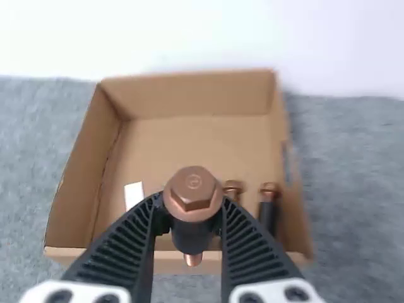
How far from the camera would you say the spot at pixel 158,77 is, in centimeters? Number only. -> 31.8
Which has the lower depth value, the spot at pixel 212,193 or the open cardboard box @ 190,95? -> spot at pixel 212,193
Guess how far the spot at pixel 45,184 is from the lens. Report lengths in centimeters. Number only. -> 32.2
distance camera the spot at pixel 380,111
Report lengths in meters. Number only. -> 0.341
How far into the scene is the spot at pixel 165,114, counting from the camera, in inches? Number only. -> 14.2
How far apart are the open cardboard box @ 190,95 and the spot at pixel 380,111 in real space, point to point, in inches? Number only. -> 8.9
